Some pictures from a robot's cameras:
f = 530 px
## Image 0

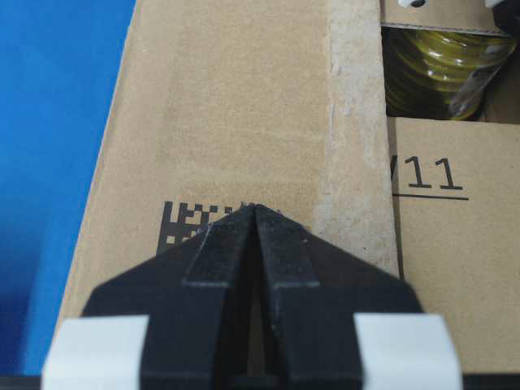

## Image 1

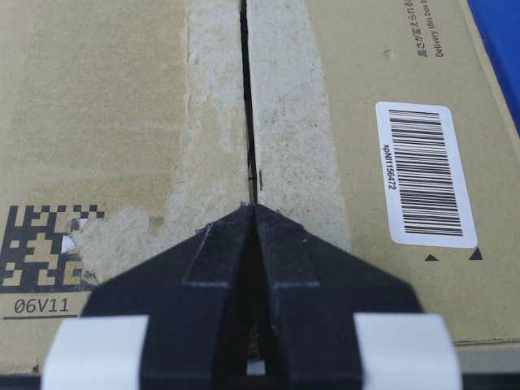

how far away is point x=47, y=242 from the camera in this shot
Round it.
0.17 m.

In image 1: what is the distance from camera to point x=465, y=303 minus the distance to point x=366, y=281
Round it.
0.07 m.

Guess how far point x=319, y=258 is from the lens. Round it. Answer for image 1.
0.11 m.

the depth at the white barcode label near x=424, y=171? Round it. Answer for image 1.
0.19 m.

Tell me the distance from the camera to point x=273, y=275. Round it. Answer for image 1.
0.10 m.

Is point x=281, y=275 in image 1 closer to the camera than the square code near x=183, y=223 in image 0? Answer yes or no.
Yes.

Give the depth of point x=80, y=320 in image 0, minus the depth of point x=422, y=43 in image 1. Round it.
-0.14 m.

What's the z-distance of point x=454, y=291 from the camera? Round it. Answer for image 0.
0.18 m.

